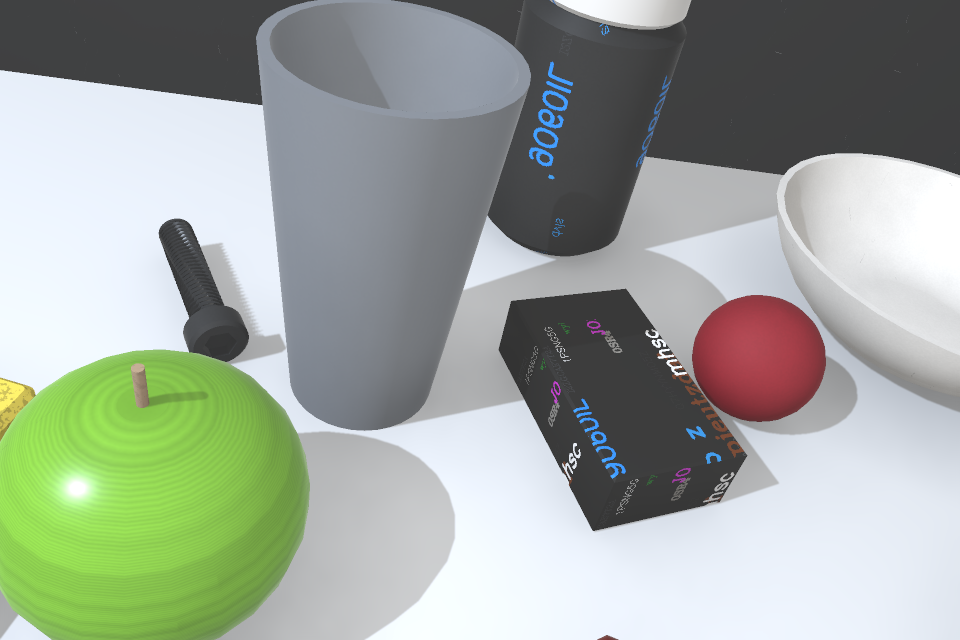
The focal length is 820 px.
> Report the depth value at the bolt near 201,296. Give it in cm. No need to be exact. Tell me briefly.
Approximately 26 centimeters.
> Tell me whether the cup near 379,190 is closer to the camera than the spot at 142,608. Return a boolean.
false
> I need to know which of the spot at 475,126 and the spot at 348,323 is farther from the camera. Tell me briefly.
The spot at 348,323 is the farther one.
